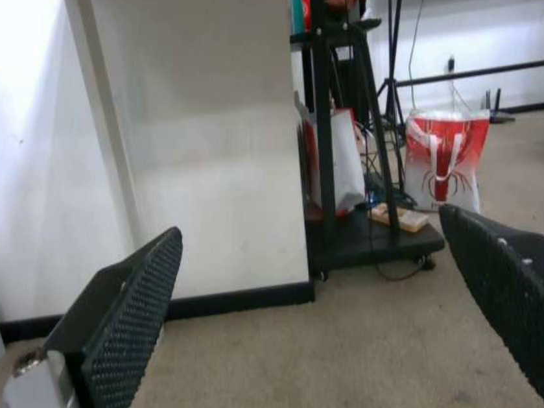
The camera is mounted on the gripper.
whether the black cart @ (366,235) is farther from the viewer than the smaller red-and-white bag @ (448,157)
No.
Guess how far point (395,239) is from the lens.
1003 millimetres.
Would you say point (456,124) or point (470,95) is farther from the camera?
Point (470,95).
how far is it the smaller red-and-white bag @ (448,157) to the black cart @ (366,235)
476 millimetres.
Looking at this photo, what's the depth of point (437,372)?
670 millimetres.
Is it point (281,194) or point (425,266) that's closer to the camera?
Point (281,194).
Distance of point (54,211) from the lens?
891 millimetres.
